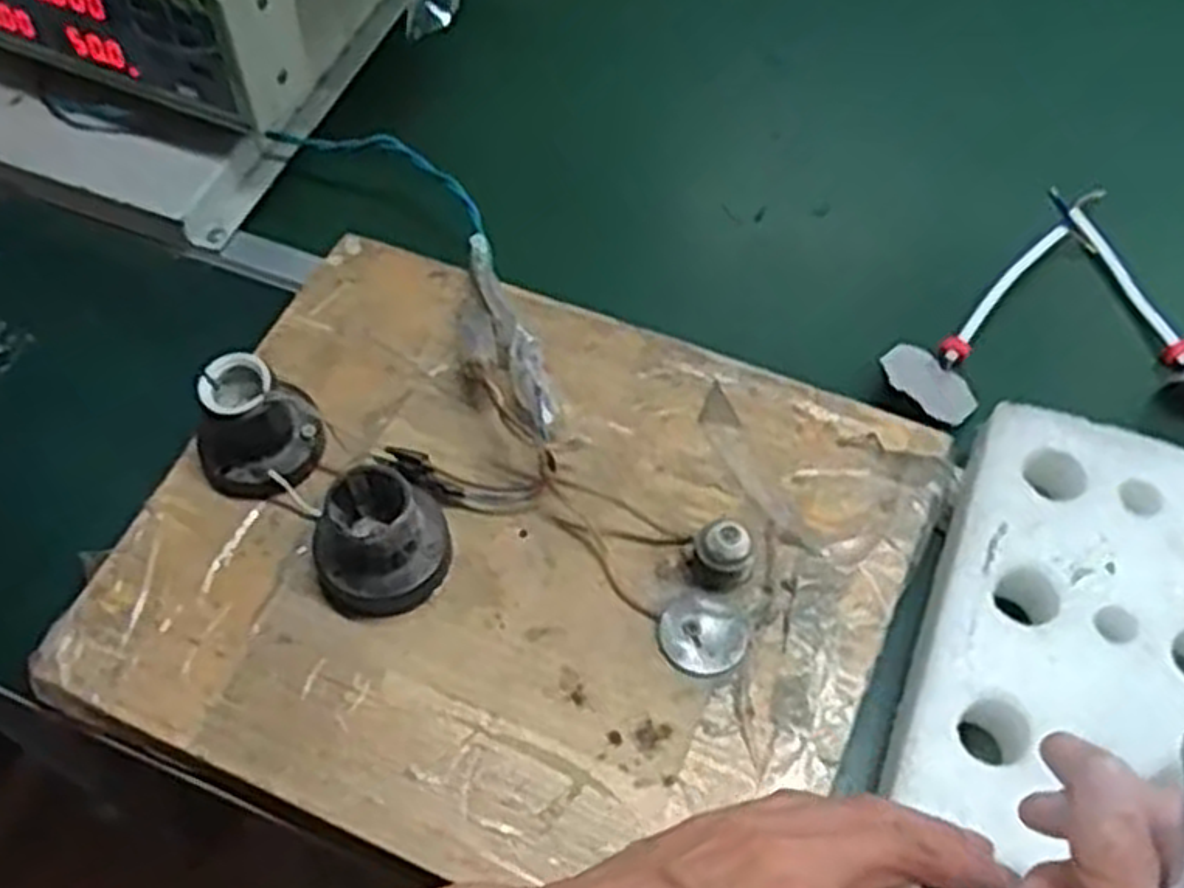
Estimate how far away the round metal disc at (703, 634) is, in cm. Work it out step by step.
Opposite edges: (656, 634), (751, 634)
Real size ≈ 4.0 cm
Size in the image = 751 − 656 = 95 px
Focal length ≈ 1110 px
Depth = focal length × real size ÷ size in the image = 1110 × 4.0 ÷ 95 = 46.7 cm
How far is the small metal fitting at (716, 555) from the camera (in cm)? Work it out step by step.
Opposite edges: (720, 518), (720, 592)
Real size ≈ 3.2 cm
Size in the image = 592 − 518 = 74 px
Depth = focal length × real size ÷ size in the image = 1110 × 3.2 ÷ 74 = 48.0 cm
